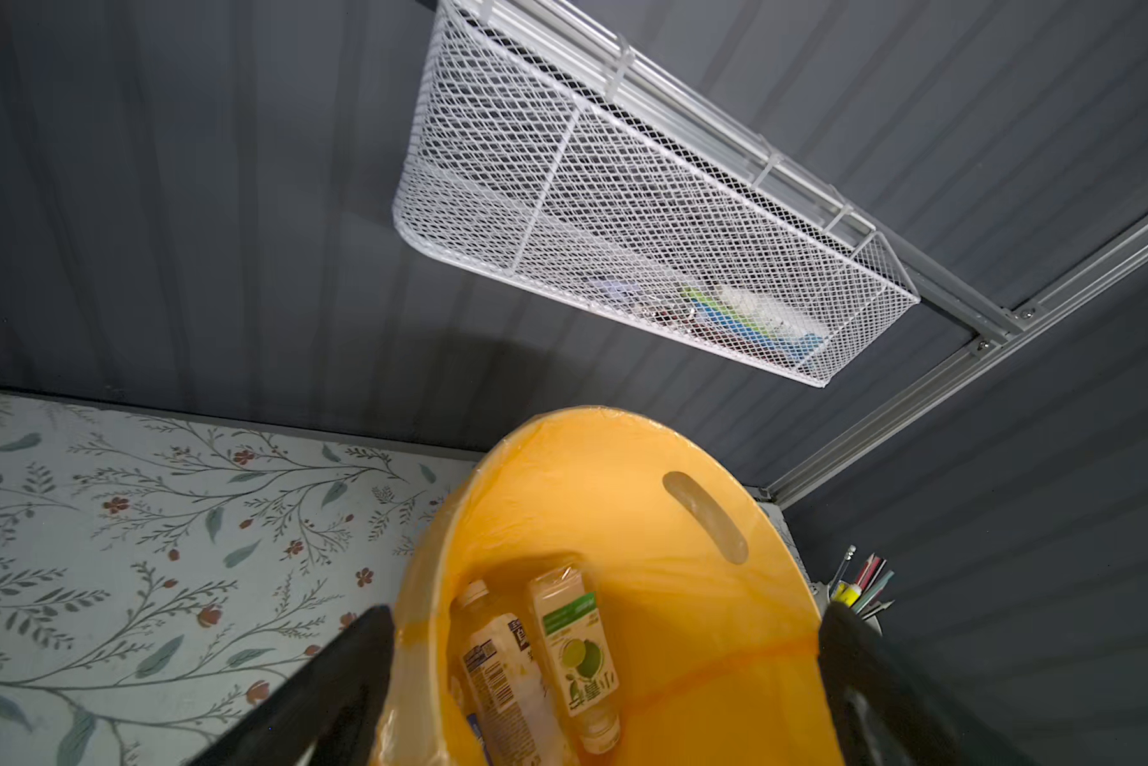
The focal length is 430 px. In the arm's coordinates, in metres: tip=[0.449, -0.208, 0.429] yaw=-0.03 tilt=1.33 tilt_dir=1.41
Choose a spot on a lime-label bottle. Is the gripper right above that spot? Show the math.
Lime-label bottle: pixel (574, 656)
Spot straight below the gripper: (458, 742)
Offset right in the image: about 0.139 m
Offset up in the image: about 0.101 m
Image right, in the arm's axes = (cos(yaw), sin(yaw)) = (cos(-0.03), sin(-0.03)) = (1.000, -0.030)
Image up, in the arm's axes = (-sin(yaw), cos(yaw)) = (0.030, 1.000)
Move = offset right * image right + offset up * image up = 0.139 * (1.000, -0.030) + 0.101 * (0.030, 1.000) = (0.142, 0.097) m
Target = tip + move = (0.449, -0.208) + (0.142, 0.097) = (0.591, -0.111) m
Length of the move = sqrt(0.142^2 + 0.097^2) = 0.172 m
Lined up (within 0.02 m)? 0.172 >= 0.02, so no
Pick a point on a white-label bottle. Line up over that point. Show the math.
White-label bottle: pixel (499, 683)
Spot straight below the gripper: (458, 742)
Offset right in the image: about 0.082 m
Offset up in the image: about 0.081 m
Image right, in the arm's axes = (cos(yaw), sin(yaw)) = (cos(-0.03), sin(-0.03)) = (1.000, -0.030)
Image up, in the arm's axes = (-sin(yaw), cos(yaw)) = (0.030, 1.000)
Move = offset right * image right + offset up * image up = 0.082 * (1.000, -0.030) + 0.081 * (0.030, 1.000) = (0.084, 0.079) m
Target = tip + move = (0.449, -0.208) + (0.084, 0.079) = (0.533, -0.129) m
Length of the move = sqrt(0.084^2 + 0.079^2) = 0.115 m
Lined up before moving (within 0.02 m)? 0.115 >= 0.02, so no
